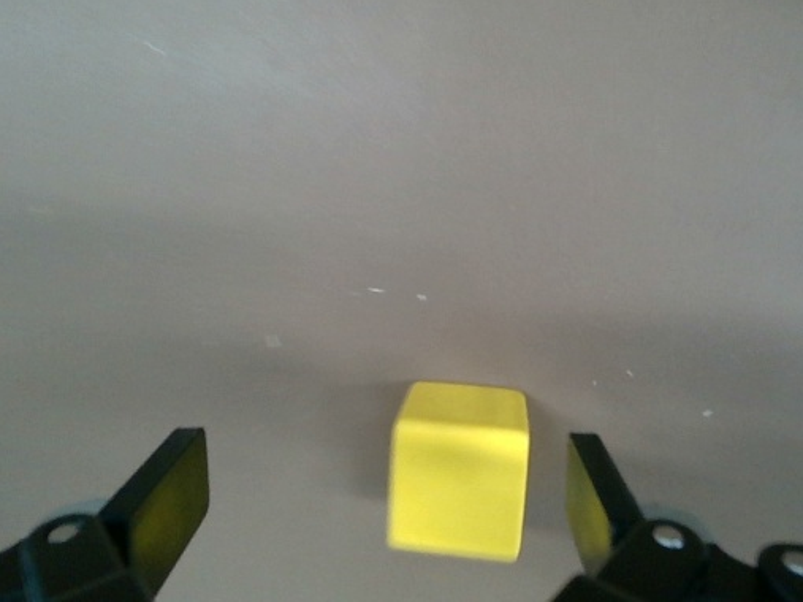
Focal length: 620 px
[request] I'm curious how wide the block is. Use centimeters.
[reply] ~5.0 cm
[request] Along the viewing direction, how far away is the block in centimeters?
[reply] ~21.6 cm
